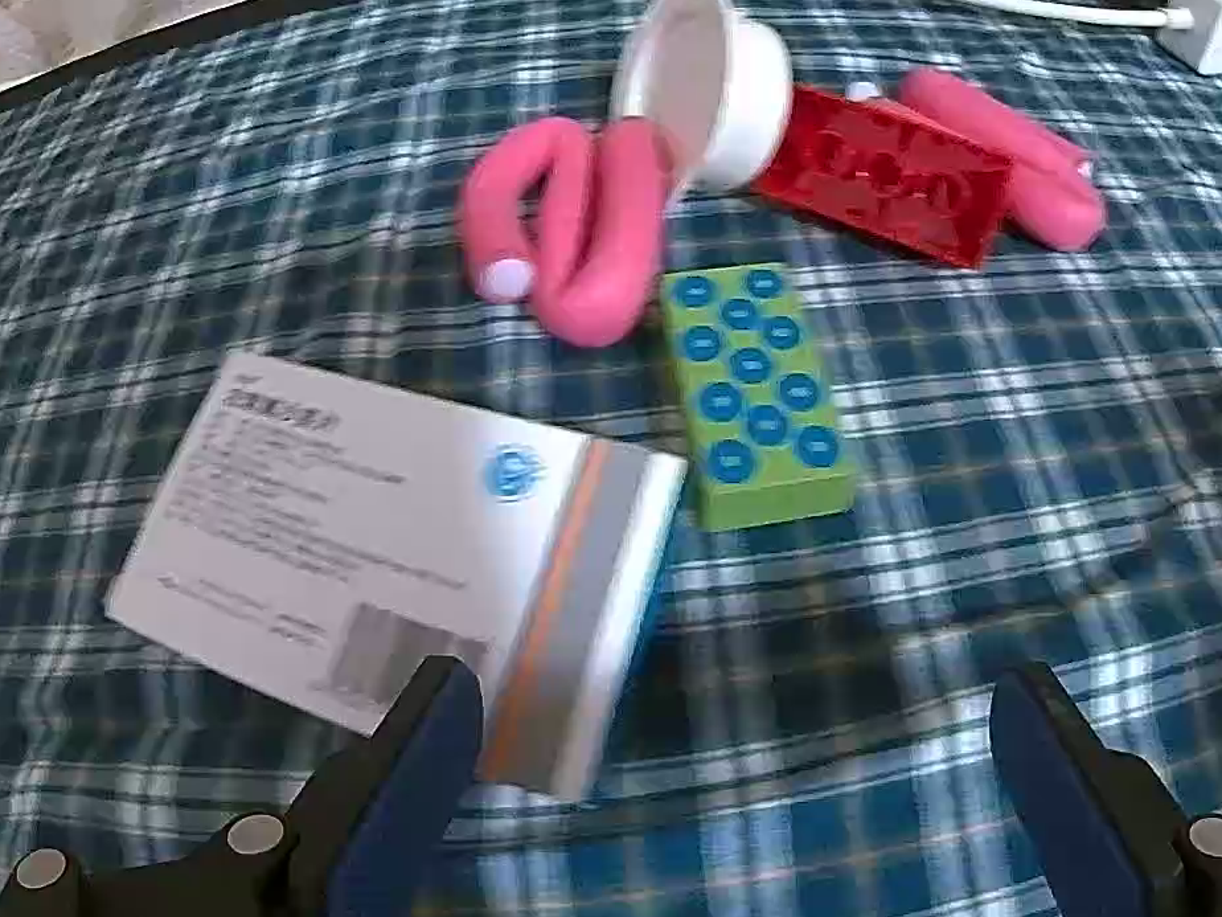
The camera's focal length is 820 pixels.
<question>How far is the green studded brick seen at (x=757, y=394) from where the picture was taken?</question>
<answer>16.5 cm.</answer>
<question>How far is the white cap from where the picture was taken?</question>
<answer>18.7 cm.</answer>
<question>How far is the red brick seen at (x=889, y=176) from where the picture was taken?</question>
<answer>19.9 cm.</answer>
